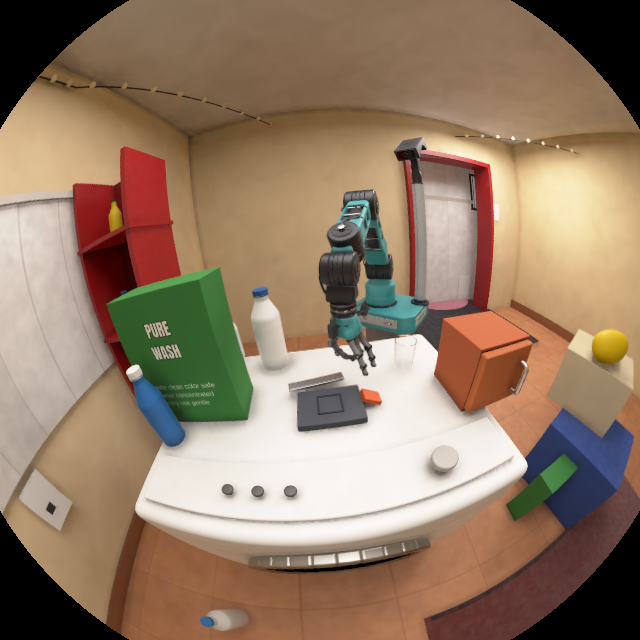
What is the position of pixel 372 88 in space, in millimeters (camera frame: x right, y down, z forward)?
(495, -2185, 1265)

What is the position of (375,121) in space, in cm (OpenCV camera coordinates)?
(62.4, -223.2, 177.4)

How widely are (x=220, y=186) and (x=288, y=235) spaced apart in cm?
97.4

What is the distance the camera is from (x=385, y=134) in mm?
1845

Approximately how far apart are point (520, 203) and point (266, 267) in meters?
3.837

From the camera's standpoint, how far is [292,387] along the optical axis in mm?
566

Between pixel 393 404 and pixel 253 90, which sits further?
pixel 253 90

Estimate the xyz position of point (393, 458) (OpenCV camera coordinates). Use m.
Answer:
(0.142, 0.267, 0.360)

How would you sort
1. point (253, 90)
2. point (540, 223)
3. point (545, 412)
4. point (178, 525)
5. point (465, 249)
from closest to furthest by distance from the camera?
1. point (178, 525)
2. point (545, 412)
3. point (253, 90)
4. point (540, 223)
5. point (465, 249)

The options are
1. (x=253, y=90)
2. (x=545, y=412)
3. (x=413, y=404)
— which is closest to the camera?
(x=413, y=404)

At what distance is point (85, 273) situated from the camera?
680mm

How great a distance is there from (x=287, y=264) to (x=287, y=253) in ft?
0.404

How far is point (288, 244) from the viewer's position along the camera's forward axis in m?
2.318

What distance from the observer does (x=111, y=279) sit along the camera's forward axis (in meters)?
0.880

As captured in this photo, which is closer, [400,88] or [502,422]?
[502,422]

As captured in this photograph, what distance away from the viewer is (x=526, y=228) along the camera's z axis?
214.5 centimetres

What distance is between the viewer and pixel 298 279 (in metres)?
2.482

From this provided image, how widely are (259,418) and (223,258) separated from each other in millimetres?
2240

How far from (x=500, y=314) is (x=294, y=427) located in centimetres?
354.3

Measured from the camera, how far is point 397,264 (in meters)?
2.480

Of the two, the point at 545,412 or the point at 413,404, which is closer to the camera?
the point at 413,404

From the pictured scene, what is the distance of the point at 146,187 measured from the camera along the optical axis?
2.340ft

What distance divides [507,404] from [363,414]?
1664 millimetres
